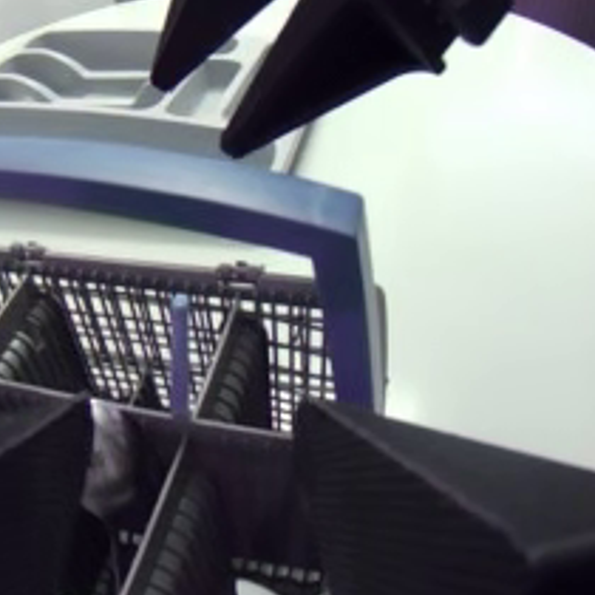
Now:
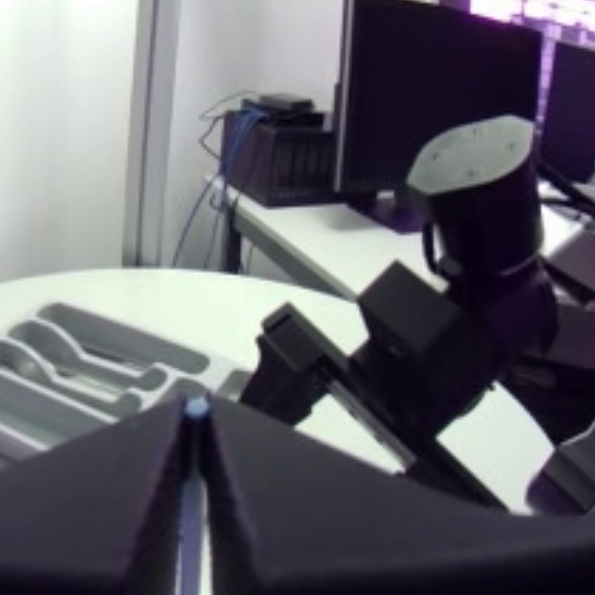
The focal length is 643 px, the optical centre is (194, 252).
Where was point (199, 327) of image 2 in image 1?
hidden
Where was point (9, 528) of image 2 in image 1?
on the gripper
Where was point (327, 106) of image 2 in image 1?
out of view
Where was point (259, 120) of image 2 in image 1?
out of view
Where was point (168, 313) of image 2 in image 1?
hidden
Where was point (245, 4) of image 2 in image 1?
out of view
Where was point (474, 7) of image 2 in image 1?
out of view
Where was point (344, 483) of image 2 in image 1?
on the gripper
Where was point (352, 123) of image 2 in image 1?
out of view
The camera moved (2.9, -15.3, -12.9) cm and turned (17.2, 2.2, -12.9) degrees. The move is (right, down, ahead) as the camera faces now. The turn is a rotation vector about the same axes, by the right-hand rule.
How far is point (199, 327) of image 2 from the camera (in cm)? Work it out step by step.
Match in image 1: hidden, so can't triangulate
Depth by eye ≈ 99.3 cm
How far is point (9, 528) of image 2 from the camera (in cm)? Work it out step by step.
Match in image 1: it moves with the camera, so can't triangulate
Depth by eye ≈ 4.7 cm
